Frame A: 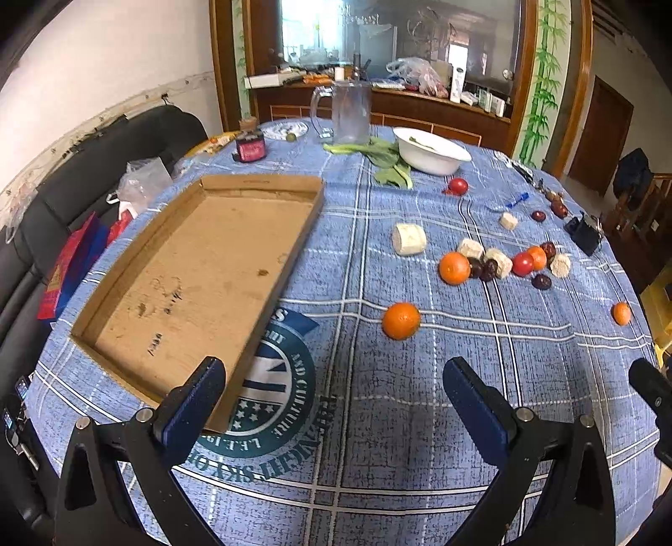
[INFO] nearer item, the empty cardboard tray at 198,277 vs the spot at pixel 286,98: The empty cardboard tray at 198,277.
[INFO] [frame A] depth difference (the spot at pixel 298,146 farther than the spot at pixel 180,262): 23 centimetres.
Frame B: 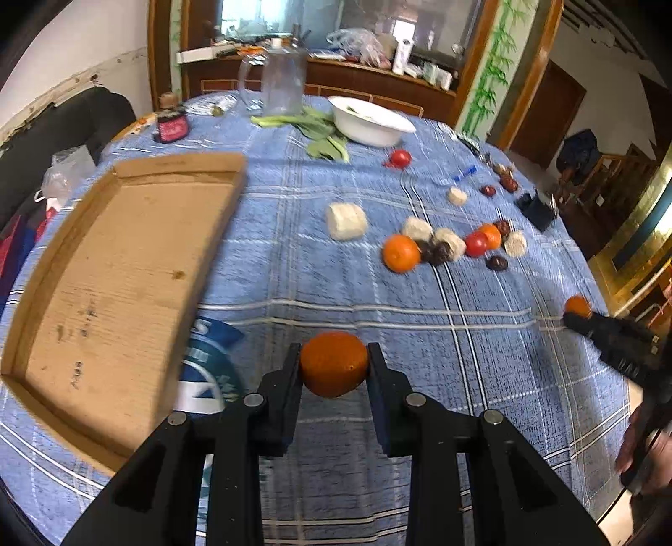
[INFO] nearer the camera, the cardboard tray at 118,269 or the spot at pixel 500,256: The cardboard tray at 118,269.
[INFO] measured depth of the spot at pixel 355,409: 16 centimetres.
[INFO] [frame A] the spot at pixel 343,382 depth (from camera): 18 centimetres.
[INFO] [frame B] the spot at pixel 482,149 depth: 52 centimetres.
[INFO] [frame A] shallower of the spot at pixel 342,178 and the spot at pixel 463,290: The spot at pixel 463,290.
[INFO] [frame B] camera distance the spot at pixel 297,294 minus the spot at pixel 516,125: -51 centimetres.
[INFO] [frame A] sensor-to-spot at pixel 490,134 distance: 74 centimetres.
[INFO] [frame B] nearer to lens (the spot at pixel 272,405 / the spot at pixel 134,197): The spot at pixel 272,405.
